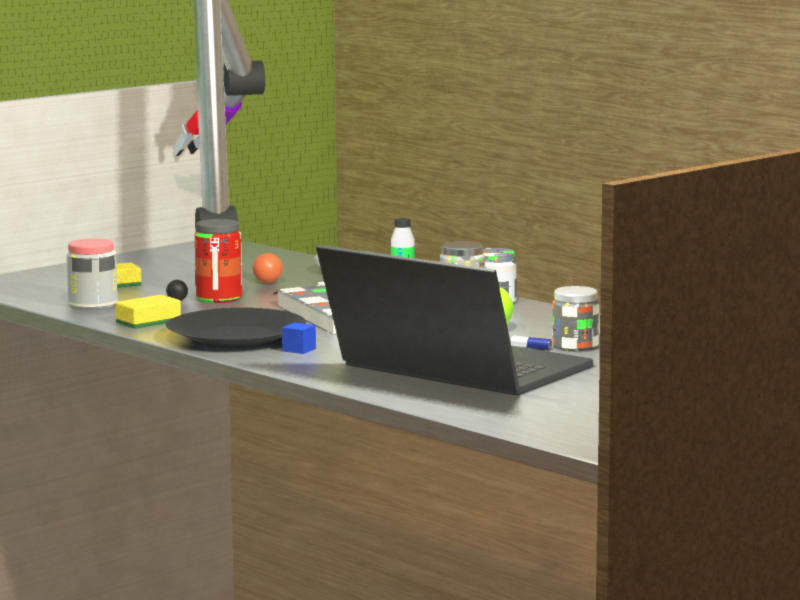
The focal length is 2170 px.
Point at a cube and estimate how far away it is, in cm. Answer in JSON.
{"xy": [298, 338], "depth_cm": 353.0}
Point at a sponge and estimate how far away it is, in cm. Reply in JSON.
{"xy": [147, 311], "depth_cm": 372.5}
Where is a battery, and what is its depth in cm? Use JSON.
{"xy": [531, 342], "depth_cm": 355.1}
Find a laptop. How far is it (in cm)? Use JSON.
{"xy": [431, 323], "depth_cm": 330.0}
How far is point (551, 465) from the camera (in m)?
2.985
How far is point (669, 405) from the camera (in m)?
2.965
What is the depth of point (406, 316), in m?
3.324
